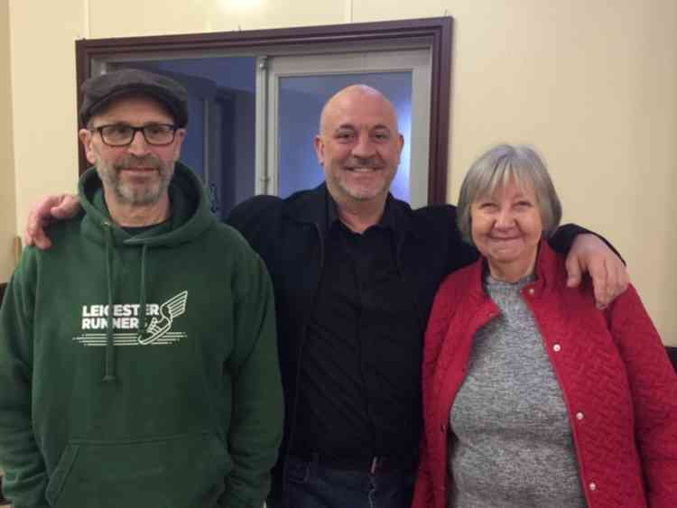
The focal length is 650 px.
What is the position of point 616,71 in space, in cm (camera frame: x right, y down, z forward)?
(101, -66, 235)

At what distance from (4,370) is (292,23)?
1.93 metres

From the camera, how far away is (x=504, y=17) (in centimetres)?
246

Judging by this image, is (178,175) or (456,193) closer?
(178,175)

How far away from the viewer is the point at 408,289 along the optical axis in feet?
5.31

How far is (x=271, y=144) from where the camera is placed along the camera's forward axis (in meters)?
3.05

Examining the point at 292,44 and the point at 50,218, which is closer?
the point at 50,218

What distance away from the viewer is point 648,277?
7.79 feet

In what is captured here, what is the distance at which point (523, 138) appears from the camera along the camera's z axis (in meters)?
2.48

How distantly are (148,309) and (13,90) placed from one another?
244cm

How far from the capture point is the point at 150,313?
4.37 ft

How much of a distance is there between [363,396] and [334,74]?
67.6 inches

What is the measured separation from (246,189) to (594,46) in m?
3.21

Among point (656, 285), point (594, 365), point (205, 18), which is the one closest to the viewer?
point (594, 365)

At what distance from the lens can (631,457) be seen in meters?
1.32

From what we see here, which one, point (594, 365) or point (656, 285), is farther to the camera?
point (656, 285)

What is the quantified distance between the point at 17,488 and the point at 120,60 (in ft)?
7.51

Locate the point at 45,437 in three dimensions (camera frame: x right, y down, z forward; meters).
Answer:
(-0.60, 0.37, 1.32)

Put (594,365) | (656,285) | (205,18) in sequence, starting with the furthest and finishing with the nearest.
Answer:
(205,18) → (656,285) → (594,365)

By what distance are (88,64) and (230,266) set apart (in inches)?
83.6

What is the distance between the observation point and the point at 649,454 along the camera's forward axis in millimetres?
1328

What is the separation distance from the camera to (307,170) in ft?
10.2

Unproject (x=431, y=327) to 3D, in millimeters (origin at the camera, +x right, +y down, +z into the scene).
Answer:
(223, 175, 1545)
